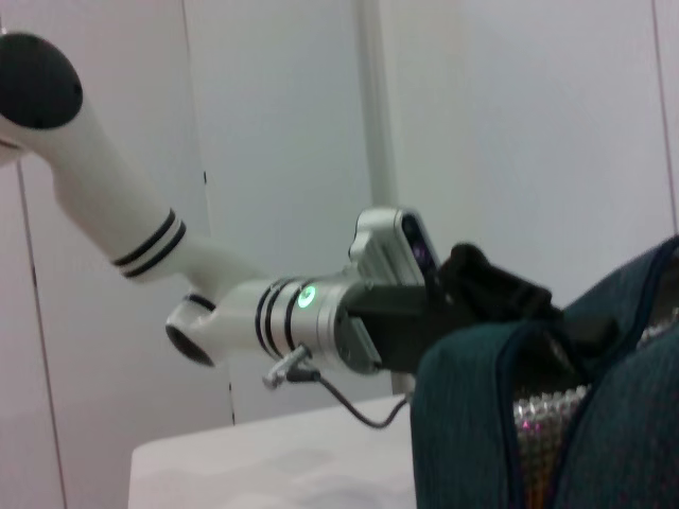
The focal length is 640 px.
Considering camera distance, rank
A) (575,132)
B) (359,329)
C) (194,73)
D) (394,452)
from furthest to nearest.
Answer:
(194,73) > (575,132) > (394,452) > (359,329)

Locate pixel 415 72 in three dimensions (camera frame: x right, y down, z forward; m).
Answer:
(0.131, -0.350, 1.223)

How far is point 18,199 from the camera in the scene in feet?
4.574

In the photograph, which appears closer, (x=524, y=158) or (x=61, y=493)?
(x=524, y=158)

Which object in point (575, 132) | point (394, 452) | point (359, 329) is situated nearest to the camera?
point (359, 329)

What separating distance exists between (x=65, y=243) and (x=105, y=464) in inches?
20.18

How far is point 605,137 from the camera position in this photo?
0.731 metres

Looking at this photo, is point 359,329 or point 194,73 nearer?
point 359,329

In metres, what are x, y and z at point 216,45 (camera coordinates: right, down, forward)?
(-0.281, -0.461, 1.406)

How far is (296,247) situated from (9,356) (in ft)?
2.190

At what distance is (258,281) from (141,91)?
1.066 metres

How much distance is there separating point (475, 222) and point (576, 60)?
1.146ft

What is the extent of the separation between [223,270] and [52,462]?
1.192 m

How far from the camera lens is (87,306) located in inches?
56.53

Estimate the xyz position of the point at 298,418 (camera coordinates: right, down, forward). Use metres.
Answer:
(-0.056, 0.190, 0.755)

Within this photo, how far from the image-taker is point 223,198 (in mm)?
1440

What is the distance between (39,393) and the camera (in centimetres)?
143.1

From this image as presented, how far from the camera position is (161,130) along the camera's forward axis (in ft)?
4.648

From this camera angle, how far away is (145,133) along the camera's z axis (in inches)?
55.68

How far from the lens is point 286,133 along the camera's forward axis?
1.435m

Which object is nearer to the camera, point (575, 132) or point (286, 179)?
point (575, 132)

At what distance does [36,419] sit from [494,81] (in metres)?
1.196

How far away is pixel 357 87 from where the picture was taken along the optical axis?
1434 mm
